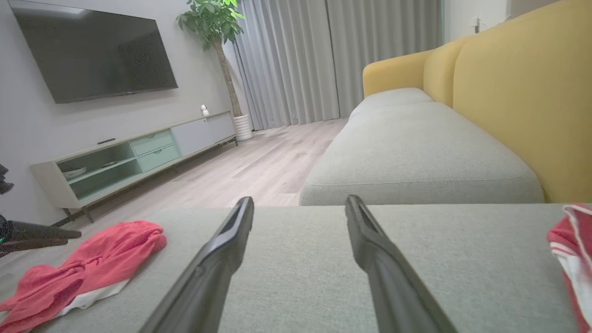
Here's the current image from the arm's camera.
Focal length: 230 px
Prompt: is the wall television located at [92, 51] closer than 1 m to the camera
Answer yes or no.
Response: no

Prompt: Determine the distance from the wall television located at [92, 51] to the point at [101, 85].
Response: 0.29 m

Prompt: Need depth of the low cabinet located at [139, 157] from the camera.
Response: 1.99 m

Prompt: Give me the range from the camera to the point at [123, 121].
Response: 2.17 m

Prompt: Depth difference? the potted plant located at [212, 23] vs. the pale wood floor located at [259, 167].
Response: 0.86 m

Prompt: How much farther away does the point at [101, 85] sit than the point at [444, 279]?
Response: 1.72 m

